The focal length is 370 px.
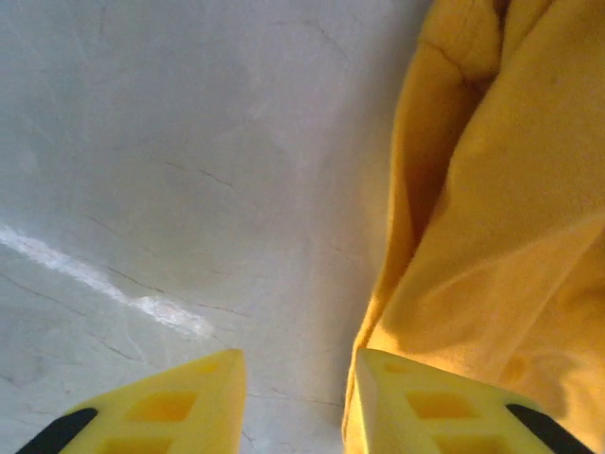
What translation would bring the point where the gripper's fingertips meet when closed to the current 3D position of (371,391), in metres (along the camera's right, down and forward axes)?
(0.015, -0.002, -0.017)

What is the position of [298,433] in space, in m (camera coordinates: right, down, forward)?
(0.000, 0.084, 0.151)

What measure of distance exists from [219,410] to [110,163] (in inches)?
2.20

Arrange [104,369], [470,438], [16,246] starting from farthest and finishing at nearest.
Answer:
1. [104,369]
2. [16,246]
3. [470,438]

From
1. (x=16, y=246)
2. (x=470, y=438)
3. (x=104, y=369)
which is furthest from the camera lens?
(x=104, y=369)

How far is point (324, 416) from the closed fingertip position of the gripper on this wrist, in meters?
0.073

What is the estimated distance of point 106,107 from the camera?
75mm

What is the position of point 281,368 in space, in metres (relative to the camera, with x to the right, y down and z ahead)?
(-0.006, 0.049, 0.129)

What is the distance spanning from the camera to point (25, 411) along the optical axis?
10.2 centimetres

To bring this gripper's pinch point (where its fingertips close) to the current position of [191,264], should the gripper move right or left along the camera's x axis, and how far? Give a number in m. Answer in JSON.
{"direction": "left", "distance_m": 0.029}

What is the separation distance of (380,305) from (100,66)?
0.295ft

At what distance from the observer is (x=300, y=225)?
10.4cm

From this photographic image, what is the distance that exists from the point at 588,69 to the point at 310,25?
60 millimetres

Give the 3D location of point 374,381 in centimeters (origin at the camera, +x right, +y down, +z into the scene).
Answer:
(1.5, 3.0, 7.3)

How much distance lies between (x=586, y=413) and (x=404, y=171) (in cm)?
17.0

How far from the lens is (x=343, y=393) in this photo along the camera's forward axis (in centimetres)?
14.9

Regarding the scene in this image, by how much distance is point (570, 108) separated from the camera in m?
0.081

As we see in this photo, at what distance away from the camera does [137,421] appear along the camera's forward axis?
0.061 metres

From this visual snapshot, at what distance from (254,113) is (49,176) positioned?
0.046 meters

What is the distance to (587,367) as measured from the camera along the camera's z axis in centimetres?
16.3

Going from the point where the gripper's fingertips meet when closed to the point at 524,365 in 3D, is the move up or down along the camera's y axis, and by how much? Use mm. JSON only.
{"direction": "down", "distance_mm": 23}

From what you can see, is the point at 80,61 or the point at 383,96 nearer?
the point at 80,61

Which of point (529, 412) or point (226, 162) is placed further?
point (226, 162)

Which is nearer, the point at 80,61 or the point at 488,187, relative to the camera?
the point at 80,61

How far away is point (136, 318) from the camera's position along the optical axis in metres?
0.101

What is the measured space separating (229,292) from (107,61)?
0.064 m

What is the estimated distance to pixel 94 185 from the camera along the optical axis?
0.081m
